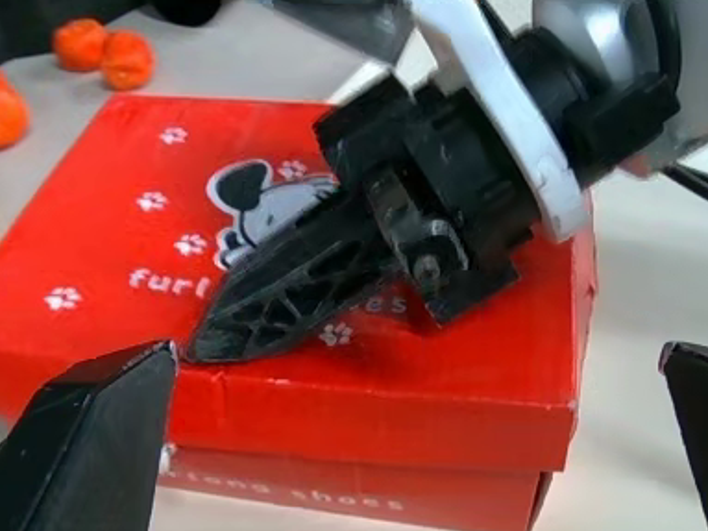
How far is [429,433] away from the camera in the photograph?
21.4 cm

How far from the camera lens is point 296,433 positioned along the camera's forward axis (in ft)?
0.735

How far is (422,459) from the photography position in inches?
8.69

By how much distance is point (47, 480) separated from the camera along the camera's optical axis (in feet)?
0.213

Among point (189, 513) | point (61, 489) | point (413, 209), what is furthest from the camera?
point (189, 513)

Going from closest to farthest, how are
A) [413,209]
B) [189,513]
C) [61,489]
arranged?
[61,489] → [413,209] → [189,513]

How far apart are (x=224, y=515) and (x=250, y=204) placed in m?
0.114

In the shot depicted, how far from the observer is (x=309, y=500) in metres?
0.250

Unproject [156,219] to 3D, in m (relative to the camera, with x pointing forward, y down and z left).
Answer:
(0.275, -0.017, 0.074)

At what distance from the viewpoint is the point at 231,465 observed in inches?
9.71

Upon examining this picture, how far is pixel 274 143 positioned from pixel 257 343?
0.392 feet

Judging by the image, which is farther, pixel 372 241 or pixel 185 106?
pixel 185 106

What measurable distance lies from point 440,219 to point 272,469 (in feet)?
0.363

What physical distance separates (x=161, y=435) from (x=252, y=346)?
11.7 cm

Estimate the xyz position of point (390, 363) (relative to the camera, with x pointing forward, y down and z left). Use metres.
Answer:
(0.215, 0.029, -0.011)

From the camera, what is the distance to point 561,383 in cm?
20.6

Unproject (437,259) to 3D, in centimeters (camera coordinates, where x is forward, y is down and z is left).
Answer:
(18.6, -0.1, -2.1)

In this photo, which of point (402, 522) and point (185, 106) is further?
point (185, 106)

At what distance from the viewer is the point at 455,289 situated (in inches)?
8.03

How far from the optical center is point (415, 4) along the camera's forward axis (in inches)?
6.53

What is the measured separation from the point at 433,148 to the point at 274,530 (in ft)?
0.469

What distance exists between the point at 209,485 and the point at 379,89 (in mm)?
150

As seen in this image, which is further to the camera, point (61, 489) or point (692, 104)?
point (692, 104)
